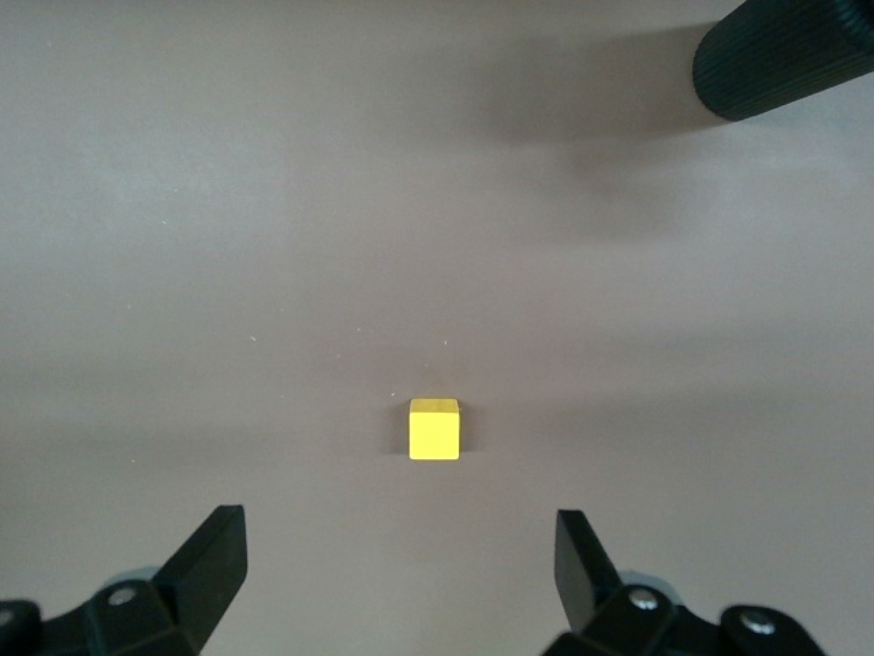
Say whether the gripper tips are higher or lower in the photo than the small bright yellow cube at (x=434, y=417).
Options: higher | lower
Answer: lower
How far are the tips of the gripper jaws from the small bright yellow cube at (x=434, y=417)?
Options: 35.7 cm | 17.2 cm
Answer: 35.7 cm
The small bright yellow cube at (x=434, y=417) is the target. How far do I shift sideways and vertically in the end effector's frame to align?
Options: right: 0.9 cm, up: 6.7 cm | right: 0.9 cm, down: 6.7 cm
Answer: right: 0.9 cm, down: 6.7 cm
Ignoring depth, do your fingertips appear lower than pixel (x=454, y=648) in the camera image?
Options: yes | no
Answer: no
